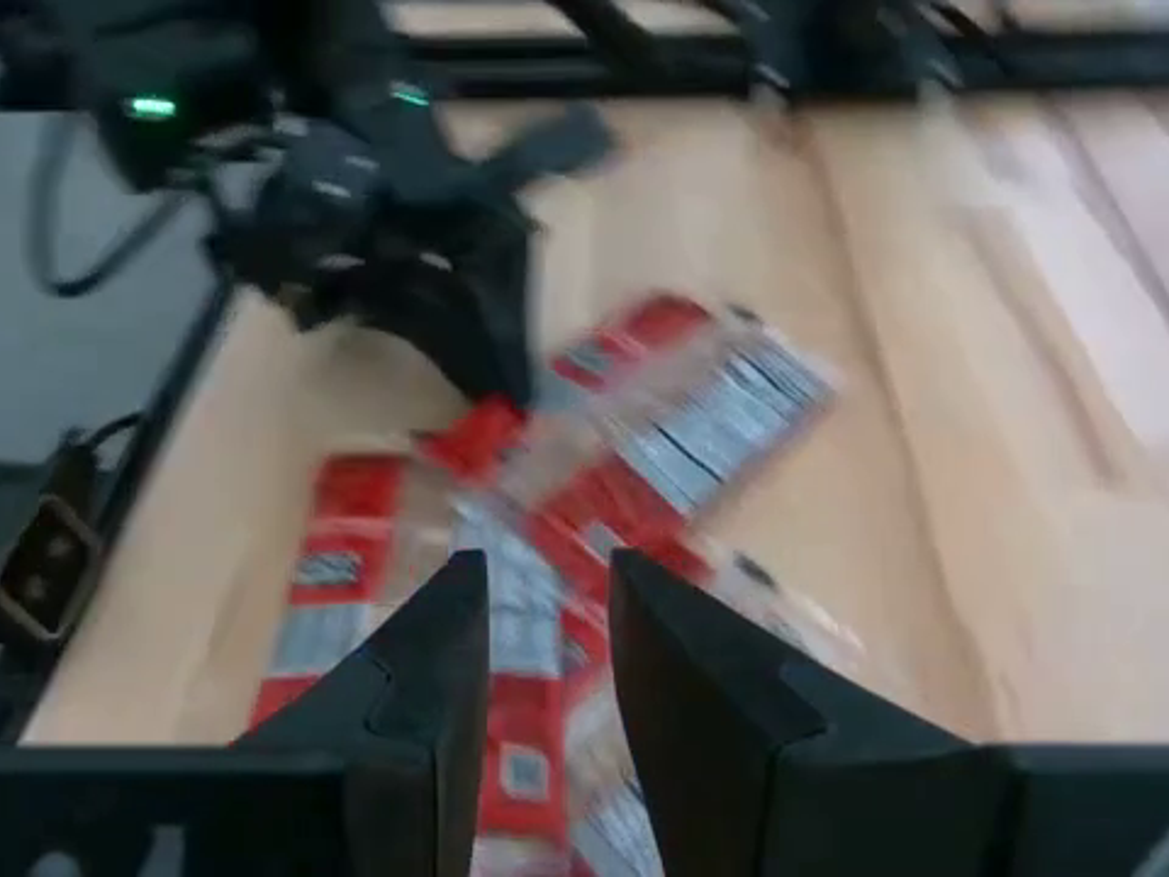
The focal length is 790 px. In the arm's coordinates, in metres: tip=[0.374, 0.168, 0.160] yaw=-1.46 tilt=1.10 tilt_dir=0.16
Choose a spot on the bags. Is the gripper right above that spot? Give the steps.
Bags: pixel (549, 561)
Spot straight below the gripper: below the image
Offset right in the image: about 0.000 m
Offset up in the image: about 0.110 m
Image right, in the arm's axes = (cos(yaw), sin(yaw)) = (cos(-1.46), sin(-1.46)) = (0.111, -0.994)
Image up, in the arm's axes = (-sin(yaw), cos(yaw)) = (0.994, 0.111)
Move = offset right * image right + offset up * image up = 0.000 * (0.111, -0.994) + 0.110 * (0.994, 0.111) = (0.109, 0.012) m
Target = tip + move = (0.374, 0.168) + (0.109, 0.012) = (0.483, 0.180) m
Length of the move = sqrt(0.109^2 + 0.012^2) = 0.110 m
Lined up (within 0.02 m)? 0.110 >= 0.02, so no
